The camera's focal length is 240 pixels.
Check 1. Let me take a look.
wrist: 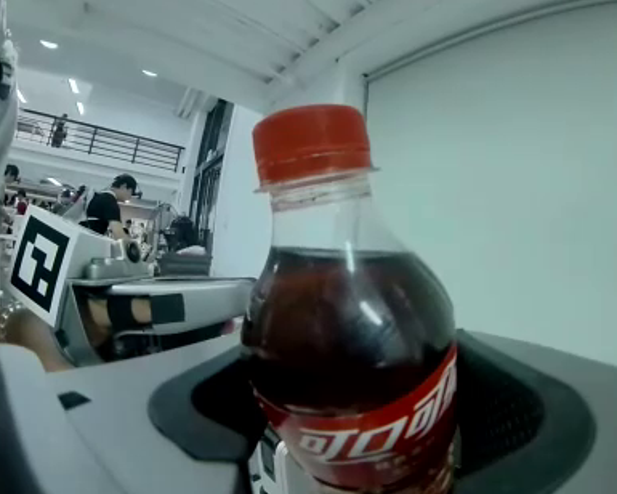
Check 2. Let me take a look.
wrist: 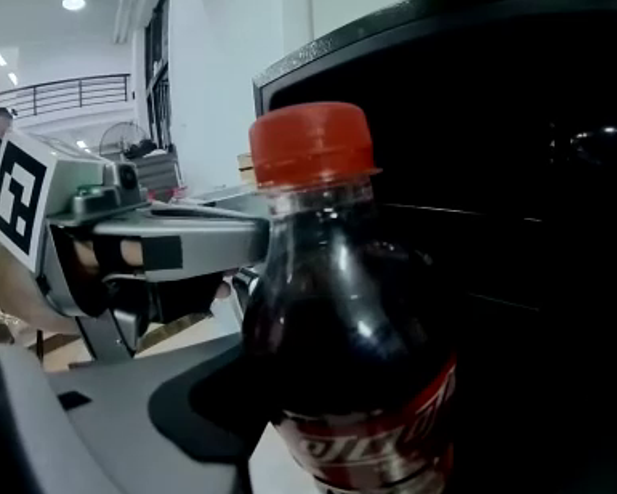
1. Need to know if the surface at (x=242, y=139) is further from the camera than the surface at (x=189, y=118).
No.
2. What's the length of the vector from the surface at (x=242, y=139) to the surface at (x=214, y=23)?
The straight-line distance between the surface at (x=242, y=139) and the surface at (x=214, y=23) is 1.12 m.
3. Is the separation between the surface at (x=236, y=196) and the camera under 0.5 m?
No.
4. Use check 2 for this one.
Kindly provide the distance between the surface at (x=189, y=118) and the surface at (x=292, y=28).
The Euclidean distance from the surface at (x=189, y=118) to the surface at (x=292, y=28) measures 1.77 m.
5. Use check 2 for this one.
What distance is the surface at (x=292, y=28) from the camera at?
By my estimate, the surface at (x=292, y=28) is 1.07 m from the camera.
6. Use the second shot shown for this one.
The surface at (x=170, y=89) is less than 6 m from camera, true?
Yes.
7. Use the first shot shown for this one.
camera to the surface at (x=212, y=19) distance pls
The depth at the surface at (x=212, y=19) is 1.39 m.
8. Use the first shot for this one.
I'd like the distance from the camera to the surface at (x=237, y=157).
The surface at (x=237, y=157) is at a depth of 2.90 m.
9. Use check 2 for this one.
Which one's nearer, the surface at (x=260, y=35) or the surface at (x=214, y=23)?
Of the surface at (x=260, y=35) and the surface at (x=214, y=23), the camera is closer to the surface at (x=260, y=35).
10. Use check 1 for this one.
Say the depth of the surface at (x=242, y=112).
The surface at (x=242, y=112) has a depth from the camera of 2.98 m.
